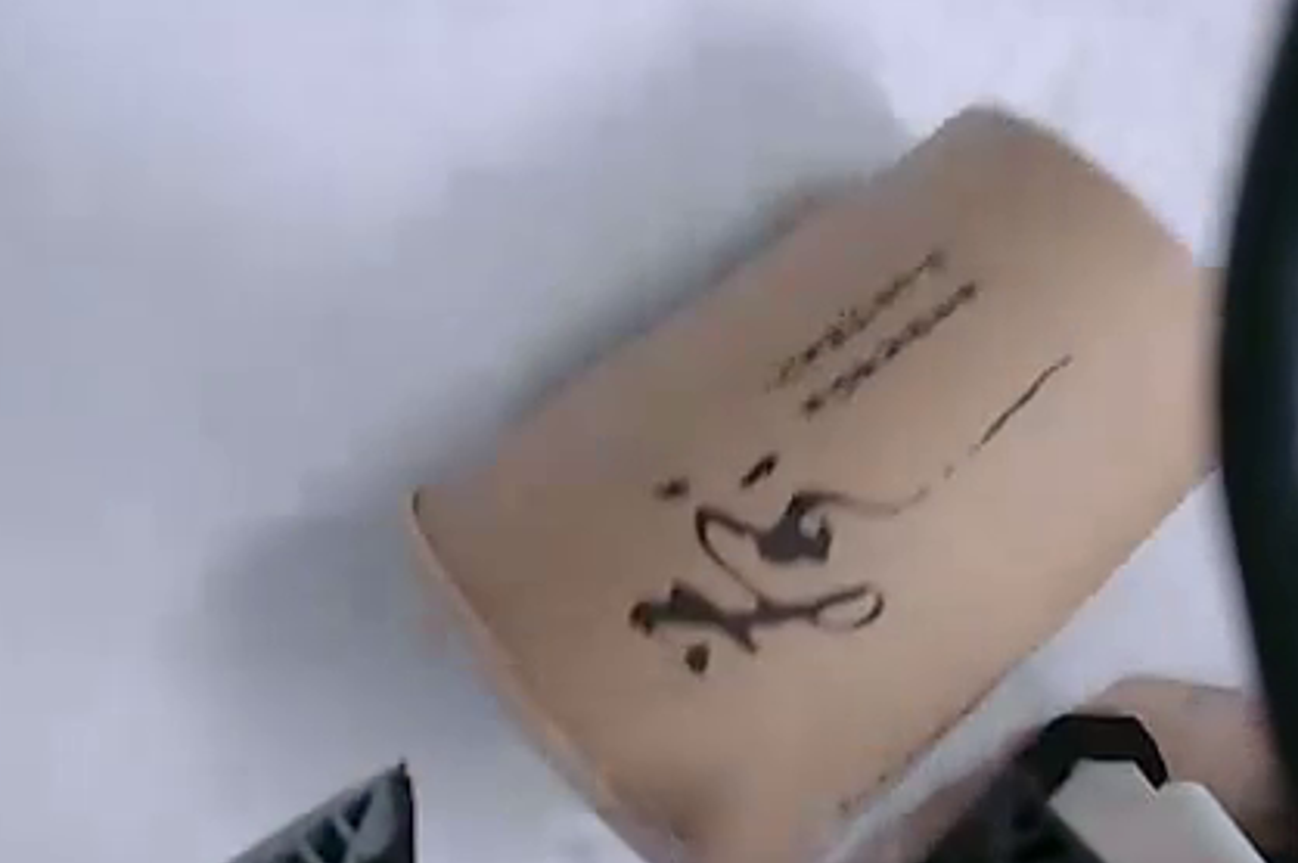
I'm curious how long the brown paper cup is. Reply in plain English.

Maybe 8.6 cm.

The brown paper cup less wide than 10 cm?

Yes

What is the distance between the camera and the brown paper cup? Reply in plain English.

About 15.0 cm from the camera.

